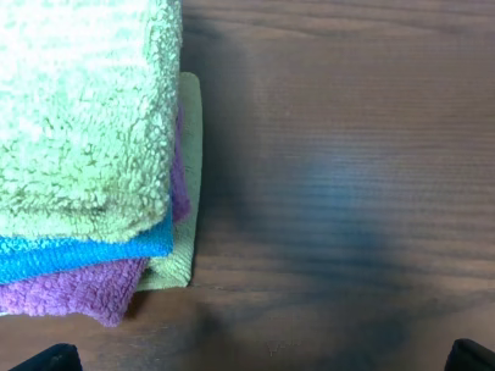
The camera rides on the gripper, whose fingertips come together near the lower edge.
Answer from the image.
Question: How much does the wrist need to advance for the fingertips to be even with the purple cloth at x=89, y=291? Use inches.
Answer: 2.2in

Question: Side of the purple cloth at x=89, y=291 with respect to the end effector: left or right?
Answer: Left

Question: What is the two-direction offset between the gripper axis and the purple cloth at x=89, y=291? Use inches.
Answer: Left 2.6in, down 0.8in

